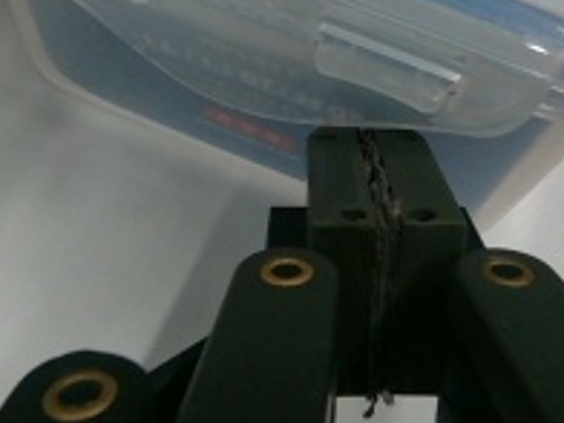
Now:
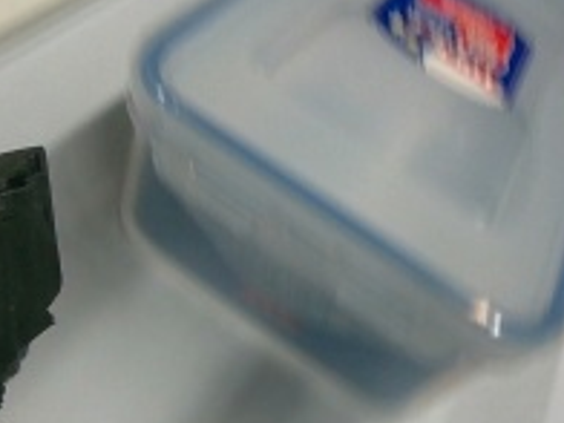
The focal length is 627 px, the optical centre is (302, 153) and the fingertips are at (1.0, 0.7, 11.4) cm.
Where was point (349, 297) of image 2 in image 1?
[339, 56]
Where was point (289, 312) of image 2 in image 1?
[274, 118]
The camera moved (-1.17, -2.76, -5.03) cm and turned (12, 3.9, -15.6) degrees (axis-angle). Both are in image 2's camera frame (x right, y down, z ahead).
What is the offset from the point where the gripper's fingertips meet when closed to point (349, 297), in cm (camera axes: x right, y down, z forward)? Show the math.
Same point in image 1: (339, 56)
Lens distortion: small
Without the rotation = (339, 56) rotated by (-12, -3.9, 15.6) degrees = (303, 194)
Shift in y = 194 - 297 = -103 px
Pixels from centre = 194 - 153 = 41 px
Depth = (focal length * move down - pixels from centre * move ahead) / shift = (627 * (-2.76) - 41 * (-5.03)) / (-103) = (-1730.52 - (-206.23)) / (-103) = -1524.29 / (-103) = 14.8 cm
Right of the camera = (x - centre x) * depth / focal length = (349 - 302) * 14.8 / 627 = 1.1 cm
Down from the camera = (y - centre y) * depth / focal length = (297 - 153) * 14.8 / 627 = 3.4 cm
Offset = (right, down, depth) - fingertips = (1.1, 3.4, 14.8) - (1.0, 0.7, 11.4) = (0.1, 2.7, 3.4) cm
Is that point where the fingertips would close? no
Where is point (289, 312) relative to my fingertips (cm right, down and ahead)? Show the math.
Same point in image 1: (274, 118)
Lens distortion: small
Without the rotation = (274, 118) rotated by (-12, -3.9, 15.6) degrees = (224, 236)
Shift in y = 236 - 312 = -76 px
Pixels from centre = 236 - 153 = 83 px
Depth = (focal length * move down - pixels from centre * move ahead) / shift = (627 * (-2.76) - 83 * (-5.03)) / (-76) = (-1730.52 - (-417.49)) / (-76) = -1313.03 / (-76) = 17.3 cm
Right of the camera = (x - centre x) * depth / focal length = (289 - 302) * 17.3 / 627 = -0.4 cm
Down from the camera = (y - centre y) * depth / focal length = (312 - 153) * 17.3 / 627 = 4.4 cm
Offset = (right, down, depth) - fingertips = (-0.4, 4.4, 17.3) - (1.0, 0.7, 11.4) = (-1.4, 3.7, 5.9) cm
Is that point where the fingertips would close? no
